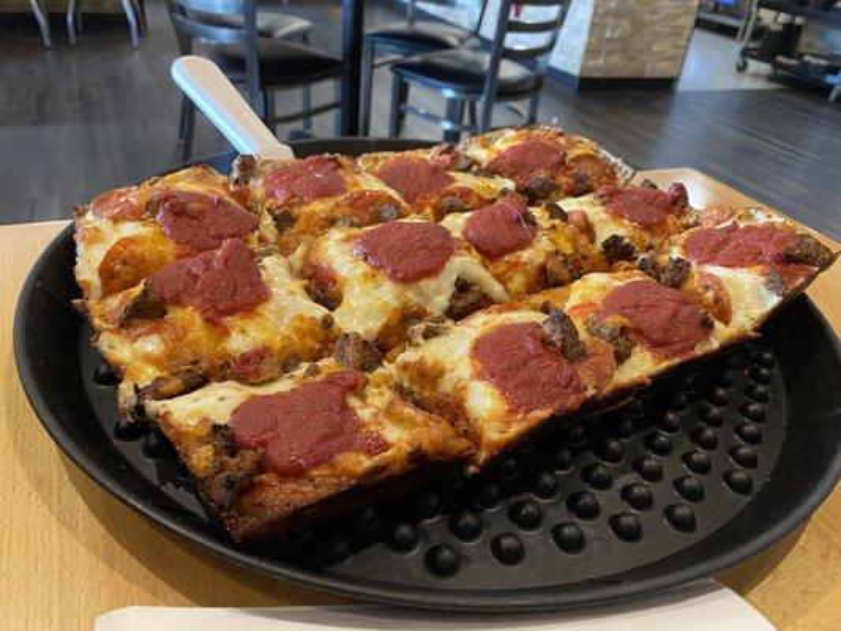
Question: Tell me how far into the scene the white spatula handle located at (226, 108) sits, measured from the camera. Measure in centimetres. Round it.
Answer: around 55 cm

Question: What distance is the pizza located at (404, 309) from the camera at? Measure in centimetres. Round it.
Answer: around 44 cm

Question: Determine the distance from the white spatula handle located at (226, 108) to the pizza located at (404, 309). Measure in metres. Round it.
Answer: around 0.18 m

